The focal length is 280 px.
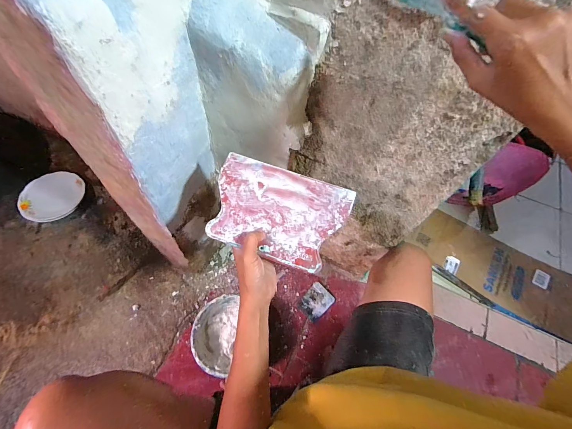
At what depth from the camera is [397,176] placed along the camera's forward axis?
0.511 m

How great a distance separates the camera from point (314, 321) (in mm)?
826

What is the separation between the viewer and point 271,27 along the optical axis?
0.376 metres

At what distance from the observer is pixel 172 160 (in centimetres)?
47.0

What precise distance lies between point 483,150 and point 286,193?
0.942 ft

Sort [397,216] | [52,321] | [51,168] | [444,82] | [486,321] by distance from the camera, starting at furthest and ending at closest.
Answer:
[51,168] → [486,321] → [52,321] → [397,216] → [444,82]

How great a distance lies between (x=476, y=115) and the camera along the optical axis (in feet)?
1.225

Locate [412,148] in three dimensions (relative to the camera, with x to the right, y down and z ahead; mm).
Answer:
(200, -105, 453)

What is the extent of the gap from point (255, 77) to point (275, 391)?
0.726m

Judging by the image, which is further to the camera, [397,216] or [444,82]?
[397,216]

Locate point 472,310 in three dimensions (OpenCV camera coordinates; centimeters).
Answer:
(58.6, 30.2, 90.2)

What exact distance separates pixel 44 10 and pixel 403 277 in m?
0.673

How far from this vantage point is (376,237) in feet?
2.237

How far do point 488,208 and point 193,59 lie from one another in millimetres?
1175

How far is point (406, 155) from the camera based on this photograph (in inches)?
18.43

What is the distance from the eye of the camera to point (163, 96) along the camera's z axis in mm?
383

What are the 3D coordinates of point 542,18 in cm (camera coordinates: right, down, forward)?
(19.0, -14.6, 21.6)

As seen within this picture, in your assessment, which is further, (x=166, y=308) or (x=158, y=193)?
(x=166, y=308)

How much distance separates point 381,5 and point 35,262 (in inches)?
44.55

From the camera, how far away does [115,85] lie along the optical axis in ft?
1.019

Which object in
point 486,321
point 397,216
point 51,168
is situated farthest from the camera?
point 51,168

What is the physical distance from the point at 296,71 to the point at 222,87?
129 millimetres

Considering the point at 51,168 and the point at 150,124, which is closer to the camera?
the point at 150,124
